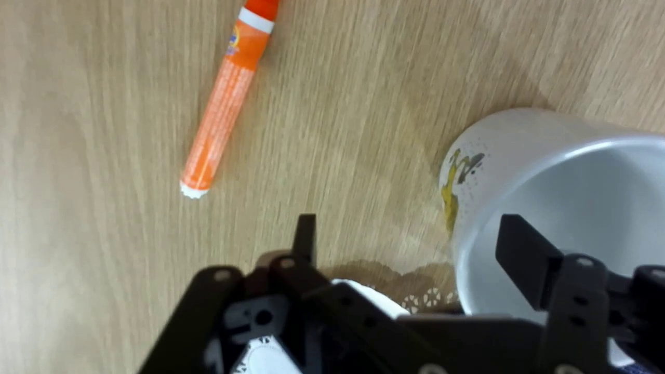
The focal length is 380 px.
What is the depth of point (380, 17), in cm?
18.0
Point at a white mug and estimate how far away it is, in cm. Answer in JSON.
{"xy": [567, 170], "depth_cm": 19.7}
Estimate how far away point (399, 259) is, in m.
0.23
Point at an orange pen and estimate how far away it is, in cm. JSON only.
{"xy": [255, 22], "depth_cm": 17.1}
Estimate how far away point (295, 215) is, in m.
0.22
